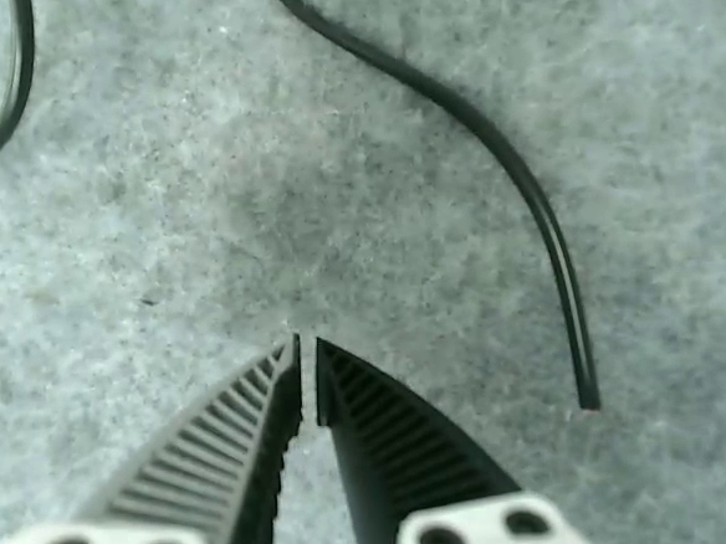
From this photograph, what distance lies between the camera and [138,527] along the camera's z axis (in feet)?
0.242

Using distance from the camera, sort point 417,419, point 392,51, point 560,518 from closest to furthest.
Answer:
point 560,518, point 417,419, point 392,51

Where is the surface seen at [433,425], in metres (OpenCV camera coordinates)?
(0.012, 0.027, 0.097)

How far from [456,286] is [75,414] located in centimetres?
10.1

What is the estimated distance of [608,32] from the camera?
12.2 cm

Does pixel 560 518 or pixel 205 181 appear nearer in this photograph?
pixel 560 518

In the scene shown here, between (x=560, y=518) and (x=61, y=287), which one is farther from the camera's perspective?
(x=61, y=287)

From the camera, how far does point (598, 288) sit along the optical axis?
0.131m

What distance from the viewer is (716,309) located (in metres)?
0.131

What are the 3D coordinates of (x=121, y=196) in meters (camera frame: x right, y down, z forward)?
(-0.057, -0.018, 0.133)

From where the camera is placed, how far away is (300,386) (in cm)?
11.9

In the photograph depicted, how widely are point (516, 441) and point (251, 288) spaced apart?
75 millimetres

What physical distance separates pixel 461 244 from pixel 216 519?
3.15 inches

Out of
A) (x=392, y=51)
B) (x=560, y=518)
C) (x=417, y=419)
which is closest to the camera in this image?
(x=560, y=518)

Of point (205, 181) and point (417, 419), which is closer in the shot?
point (417, 419)

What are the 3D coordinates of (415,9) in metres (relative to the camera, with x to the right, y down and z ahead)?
(0.012, -0.058, 0.123)

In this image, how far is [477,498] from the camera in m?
0.083

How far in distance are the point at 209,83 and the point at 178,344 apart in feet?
0.205

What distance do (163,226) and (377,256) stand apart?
51 millimetres

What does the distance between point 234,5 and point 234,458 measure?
9.6cm

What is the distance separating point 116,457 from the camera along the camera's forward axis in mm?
145

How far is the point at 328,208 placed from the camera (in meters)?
0.131

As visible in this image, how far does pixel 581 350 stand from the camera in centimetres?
13.1
